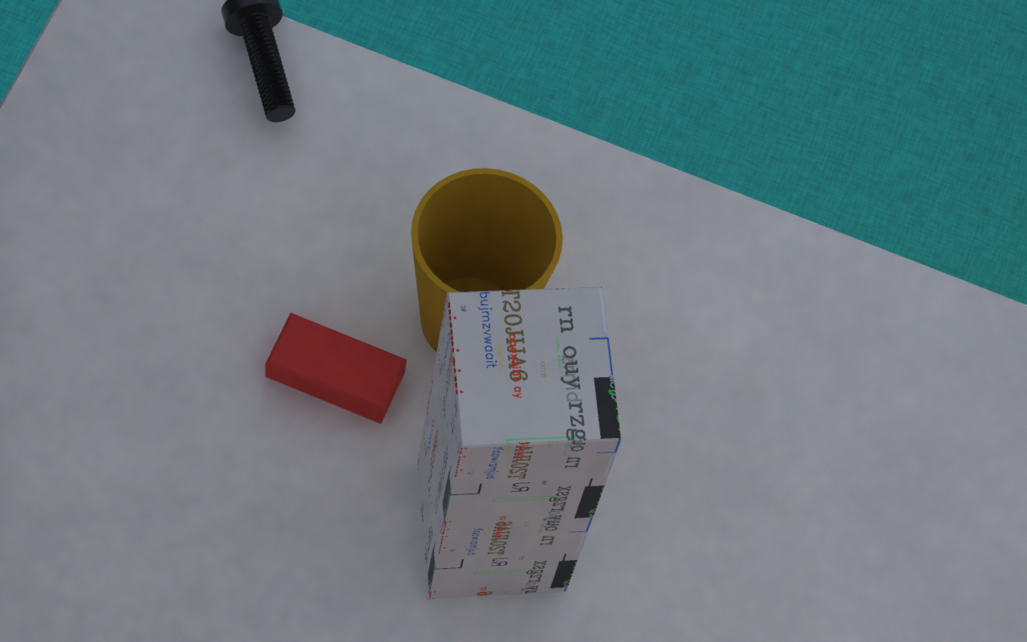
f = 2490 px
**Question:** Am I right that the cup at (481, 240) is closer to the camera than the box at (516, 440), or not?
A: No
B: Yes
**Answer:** A

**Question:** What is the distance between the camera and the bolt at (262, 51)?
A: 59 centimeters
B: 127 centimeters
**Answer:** B

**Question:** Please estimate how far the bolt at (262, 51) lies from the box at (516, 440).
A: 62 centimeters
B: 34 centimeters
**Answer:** B

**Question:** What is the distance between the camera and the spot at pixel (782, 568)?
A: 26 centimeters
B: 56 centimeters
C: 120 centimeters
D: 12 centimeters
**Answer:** C

